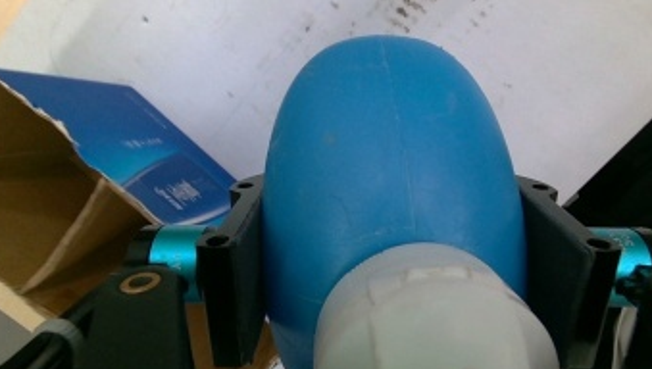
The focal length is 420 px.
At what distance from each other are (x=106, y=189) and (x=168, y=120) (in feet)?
0.538

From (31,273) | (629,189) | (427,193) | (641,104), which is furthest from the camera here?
(629,189)

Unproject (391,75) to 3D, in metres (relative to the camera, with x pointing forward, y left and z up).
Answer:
(0.094, -0.015, 0.024)

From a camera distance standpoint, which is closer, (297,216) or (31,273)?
(297,216)

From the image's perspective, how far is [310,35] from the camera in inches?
15.26

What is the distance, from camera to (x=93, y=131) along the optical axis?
0.283 m

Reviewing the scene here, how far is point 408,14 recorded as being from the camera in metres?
0.377

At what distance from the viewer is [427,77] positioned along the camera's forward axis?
0.313ft

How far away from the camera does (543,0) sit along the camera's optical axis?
14.32 inches

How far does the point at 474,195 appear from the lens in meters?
0.084

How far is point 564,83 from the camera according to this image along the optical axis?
0.375 m

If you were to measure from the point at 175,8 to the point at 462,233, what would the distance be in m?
0.393

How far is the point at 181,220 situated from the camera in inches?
10.97

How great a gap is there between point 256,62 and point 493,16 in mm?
220

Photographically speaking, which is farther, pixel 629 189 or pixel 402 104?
pixel 629 189

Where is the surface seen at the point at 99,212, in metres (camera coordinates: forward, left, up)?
(0.276, 0.145, -0.018)

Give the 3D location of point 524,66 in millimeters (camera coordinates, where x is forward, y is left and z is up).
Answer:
(375, -183, 109)

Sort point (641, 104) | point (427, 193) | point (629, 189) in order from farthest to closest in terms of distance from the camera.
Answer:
point (629, 189) > point (641, 104) > point (427, 193)

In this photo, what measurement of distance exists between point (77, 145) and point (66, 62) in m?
0.207

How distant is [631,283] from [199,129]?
1.277 feet

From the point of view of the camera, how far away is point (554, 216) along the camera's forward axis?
0.275 ft

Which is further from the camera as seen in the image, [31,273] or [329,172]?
[31,273]

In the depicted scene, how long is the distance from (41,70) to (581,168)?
1.730 ft
